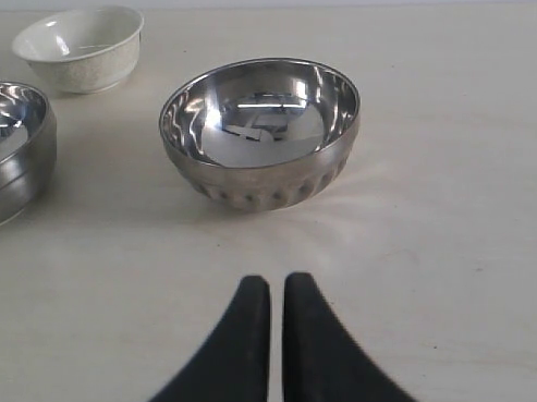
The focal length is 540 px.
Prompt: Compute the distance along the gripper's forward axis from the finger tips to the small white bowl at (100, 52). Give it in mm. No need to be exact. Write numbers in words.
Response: three hundred ninety-seven millimetres

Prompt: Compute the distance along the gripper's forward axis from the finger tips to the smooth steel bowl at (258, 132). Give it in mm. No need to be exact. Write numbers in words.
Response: two hundred sixty-six millimetres

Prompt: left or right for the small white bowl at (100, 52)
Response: left

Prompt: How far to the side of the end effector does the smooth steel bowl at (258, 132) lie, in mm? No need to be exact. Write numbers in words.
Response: left by ten millimetres

